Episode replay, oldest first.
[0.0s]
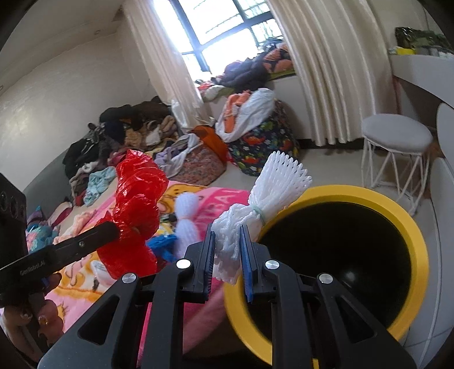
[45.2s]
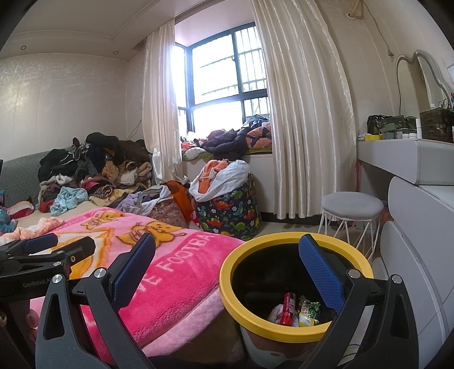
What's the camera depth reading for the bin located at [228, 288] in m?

It's 0.23 meters away.

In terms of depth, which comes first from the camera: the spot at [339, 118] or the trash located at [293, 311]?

It's the trash located at [293, 311].

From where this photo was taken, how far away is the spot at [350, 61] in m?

The spot at [350, 61] sits about 0.94 meters away.

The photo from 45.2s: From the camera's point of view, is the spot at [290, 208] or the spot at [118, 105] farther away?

That's the spot at [118, 105].

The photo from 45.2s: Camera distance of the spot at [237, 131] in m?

Close to 1.78 meters.

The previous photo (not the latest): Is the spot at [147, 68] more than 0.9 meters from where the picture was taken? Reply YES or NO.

YES

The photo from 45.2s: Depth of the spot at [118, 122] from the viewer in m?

Roughly 2.33 meters from the viewpoint.

